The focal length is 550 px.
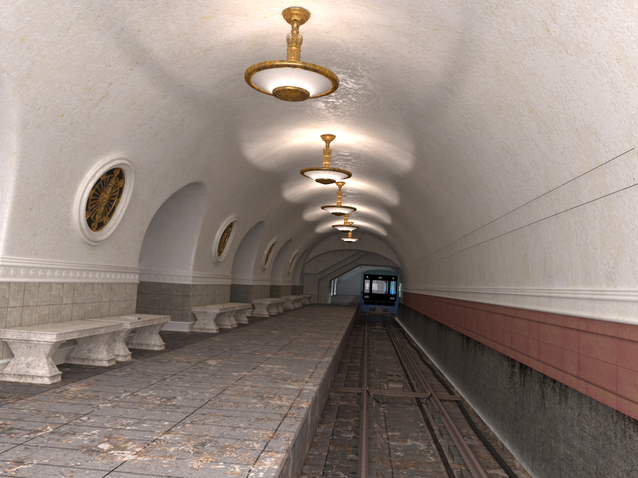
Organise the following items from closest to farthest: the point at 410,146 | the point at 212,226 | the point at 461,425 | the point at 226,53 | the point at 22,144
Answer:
the point at 22,144 → the point at 226,53 → the point at 461,425 → the point at 410,146 → the point at 212,226

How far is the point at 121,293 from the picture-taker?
8.18 m

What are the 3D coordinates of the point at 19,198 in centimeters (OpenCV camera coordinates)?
(-304, -41, 559)

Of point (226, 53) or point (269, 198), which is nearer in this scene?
point (226, 53)

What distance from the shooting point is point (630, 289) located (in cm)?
409

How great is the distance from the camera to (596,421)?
486 cm

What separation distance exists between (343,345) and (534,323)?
6957 millimetres

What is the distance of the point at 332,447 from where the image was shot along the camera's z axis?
7.35m

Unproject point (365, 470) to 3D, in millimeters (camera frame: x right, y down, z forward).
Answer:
(490, 2448, 5828)

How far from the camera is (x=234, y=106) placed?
8274 mm

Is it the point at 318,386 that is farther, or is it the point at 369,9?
the point at 318,386

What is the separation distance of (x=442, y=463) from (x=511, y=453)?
0.92 metres

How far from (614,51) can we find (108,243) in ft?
21.2

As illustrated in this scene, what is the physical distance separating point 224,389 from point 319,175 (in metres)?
5.63

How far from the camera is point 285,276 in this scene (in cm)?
2421

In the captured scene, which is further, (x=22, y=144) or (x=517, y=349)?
(x=517, y=349)

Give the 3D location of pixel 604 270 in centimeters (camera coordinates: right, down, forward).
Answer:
(236, 26, 458)

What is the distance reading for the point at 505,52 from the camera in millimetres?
4811

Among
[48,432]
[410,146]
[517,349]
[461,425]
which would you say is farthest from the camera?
[410,146]

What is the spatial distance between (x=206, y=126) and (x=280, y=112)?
134 cm

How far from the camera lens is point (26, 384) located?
17.5ft

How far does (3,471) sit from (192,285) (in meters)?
8.51

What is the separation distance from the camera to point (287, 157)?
12.0 metres
